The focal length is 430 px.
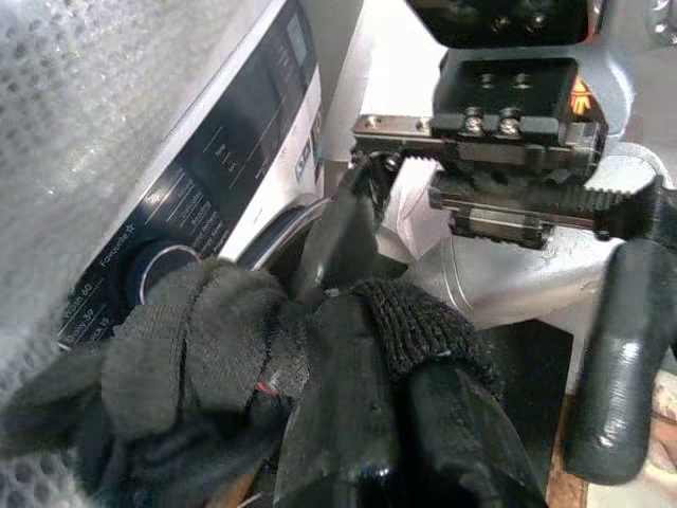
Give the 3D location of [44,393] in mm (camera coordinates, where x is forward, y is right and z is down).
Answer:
(109, -76, 36)

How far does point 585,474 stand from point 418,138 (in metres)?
0.104

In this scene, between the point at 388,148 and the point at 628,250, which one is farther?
the point at 388,148

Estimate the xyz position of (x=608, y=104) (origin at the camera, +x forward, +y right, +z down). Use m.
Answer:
(0.132, 0.083, -0.046)

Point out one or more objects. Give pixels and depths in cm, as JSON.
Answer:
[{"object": "dark knitted garment", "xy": [200, 360], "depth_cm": 10.1}]

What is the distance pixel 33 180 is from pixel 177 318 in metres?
0.104

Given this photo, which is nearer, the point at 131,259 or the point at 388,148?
the point at 388,148

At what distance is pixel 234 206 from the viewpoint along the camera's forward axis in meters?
0.366

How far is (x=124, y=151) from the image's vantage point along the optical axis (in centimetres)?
20.9

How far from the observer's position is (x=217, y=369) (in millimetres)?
101

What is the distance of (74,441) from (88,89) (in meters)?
0.133

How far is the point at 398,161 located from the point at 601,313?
0.084 m

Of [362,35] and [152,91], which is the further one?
[362,35]

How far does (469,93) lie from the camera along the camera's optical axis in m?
0.132

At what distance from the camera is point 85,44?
0.163 m

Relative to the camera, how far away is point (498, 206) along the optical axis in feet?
0.489

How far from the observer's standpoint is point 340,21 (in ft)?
1.522

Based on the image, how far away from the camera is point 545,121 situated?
11.7 centimetres
